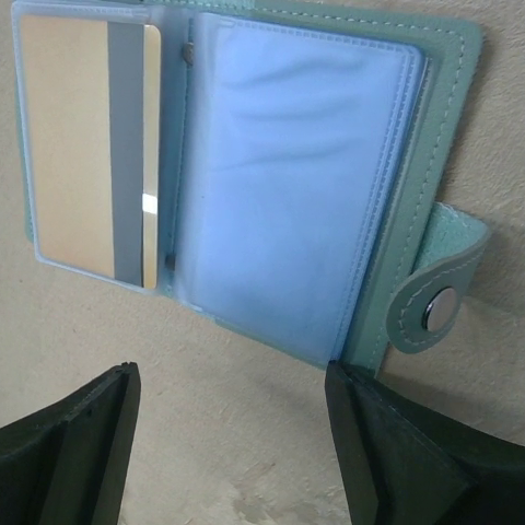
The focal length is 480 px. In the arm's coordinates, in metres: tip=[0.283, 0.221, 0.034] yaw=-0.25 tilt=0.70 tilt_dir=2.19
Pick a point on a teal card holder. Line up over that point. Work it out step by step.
Teal card holder: pixel (316, 252)
Where the gripper would land: (274, 349)
Error right in the image ≈ 0.018 m
Error up in the image ≈ 0.042 m
Image right, in the arm's axes = (cos(yaw), sin(yaw)) = (cos(-0.25), sin(-0.25)) = (0.969, -0.247)
Image up, in the arm's axes = (-sin(yaw), cos(yaw)) = (0.247, 0.969)
Move = error right × image right + error up × image up = 0.018 × (0.969, -0.247) + 0.042 × (0.247, 0.969) = (0.028, 0.036) m
New position = tip + move = (0.283, 0.221) + (0.028, 0.036) = (0.311, 0.257) m
Length of the move = √(0.028² + 0.036²) = 0.046 m
Already lined up (within 0.02 m)? 0.046 ≥ 0.02, so no
